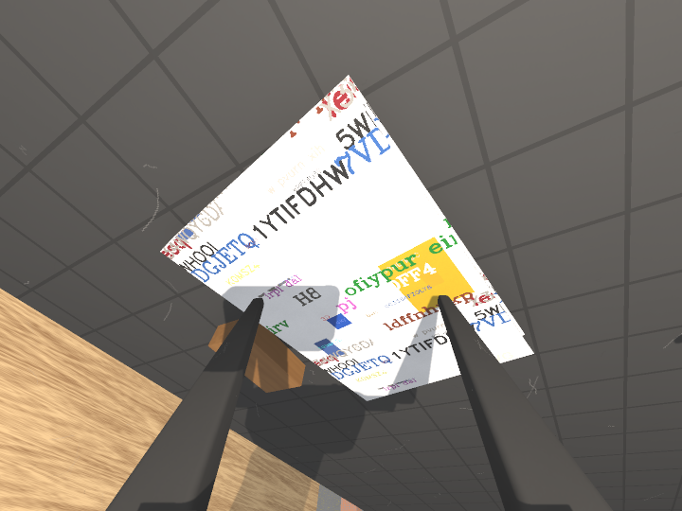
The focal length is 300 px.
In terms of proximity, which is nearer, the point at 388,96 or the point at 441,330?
the point at 388,96

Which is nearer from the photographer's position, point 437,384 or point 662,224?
point 662,224

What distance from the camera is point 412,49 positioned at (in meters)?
0.102

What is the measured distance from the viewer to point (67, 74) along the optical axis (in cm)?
11.7

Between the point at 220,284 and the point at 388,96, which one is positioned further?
the point at 220,284

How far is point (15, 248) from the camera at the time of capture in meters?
0.181

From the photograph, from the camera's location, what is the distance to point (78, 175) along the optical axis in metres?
0.145

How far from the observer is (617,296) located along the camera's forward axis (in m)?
0.162

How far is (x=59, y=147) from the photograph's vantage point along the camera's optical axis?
0.137 metres

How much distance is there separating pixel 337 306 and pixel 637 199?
14.5 cm

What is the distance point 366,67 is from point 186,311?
7.34 inches

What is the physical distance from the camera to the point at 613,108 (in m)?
0.107

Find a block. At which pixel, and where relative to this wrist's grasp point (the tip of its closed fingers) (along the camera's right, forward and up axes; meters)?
(266, 360), offset (-0.056, 0.055, -0.050)

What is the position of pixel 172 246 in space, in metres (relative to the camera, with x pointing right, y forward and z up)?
(-0.085, 0.149, 0.005)

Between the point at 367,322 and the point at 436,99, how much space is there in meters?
0.117

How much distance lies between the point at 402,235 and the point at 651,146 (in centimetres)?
10.0

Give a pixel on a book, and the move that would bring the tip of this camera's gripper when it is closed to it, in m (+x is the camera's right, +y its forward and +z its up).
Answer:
(346, 255), offset (-0.002, -0.005, 0.022)

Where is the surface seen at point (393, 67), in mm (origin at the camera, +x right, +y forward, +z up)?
(19, 106, 67)

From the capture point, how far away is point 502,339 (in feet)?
0.558
